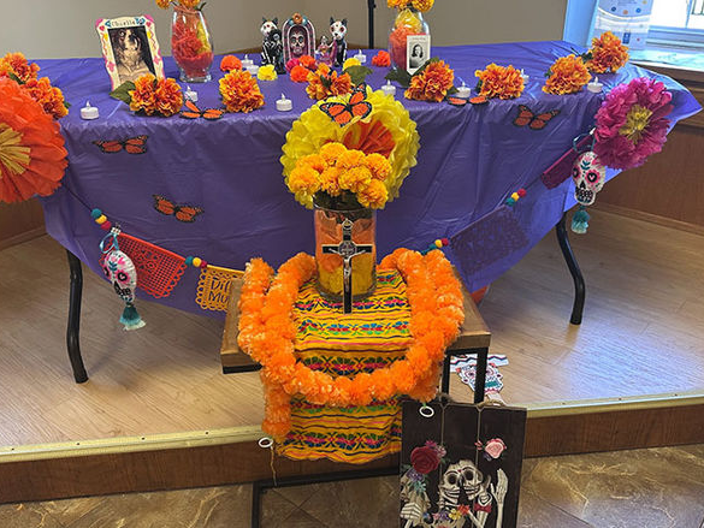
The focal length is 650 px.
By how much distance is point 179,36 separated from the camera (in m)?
1.97

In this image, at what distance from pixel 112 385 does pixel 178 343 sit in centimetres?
27

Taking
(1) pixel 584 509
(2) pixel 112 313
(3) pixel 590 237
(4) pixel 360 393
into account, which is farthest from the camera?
(3) pixel 590 237

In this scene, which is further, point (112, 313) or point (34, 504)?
point (112, 313)

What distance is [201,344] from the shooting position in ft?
7.11

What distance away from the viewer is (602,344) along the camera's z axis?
2110 millimetres

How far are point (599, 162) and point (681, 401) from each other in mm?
718

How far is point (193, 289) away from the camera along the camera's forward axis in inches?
74.1

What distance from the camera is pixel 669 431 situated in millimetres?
1874

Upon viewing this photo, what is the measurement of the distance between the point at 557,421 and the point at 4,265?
87.6 inches

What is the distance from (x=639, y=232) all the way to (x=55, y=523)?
2471 millimetres

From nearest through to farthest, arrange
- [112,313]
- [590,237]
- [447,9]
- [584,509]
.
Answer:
[584,509] < [112,313] < [590,237] < [447,9]

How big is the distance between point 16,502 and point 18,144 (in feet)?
3.14

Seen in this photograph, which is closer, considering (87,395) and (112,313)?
(87,395)

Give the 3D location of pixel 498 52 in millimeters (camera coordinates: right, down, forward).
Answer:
(561, -809, 2473)

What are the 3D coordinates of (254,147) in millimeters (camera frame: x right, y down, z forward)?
(-260, -312, 1742)

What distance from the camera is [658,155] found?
2.83 m

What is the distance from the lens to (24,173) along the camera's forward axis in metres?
1.60

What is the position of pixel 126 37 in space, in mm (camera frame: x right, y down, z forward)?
(-638, -642, 1859)

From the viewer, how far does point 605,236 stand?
9.20 feet

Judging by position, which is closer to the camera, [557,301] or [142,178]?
[142,178]

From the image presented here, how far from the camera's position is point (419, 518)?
4.52ft

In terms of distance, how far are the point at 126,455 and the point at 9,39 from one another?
6.20 ft
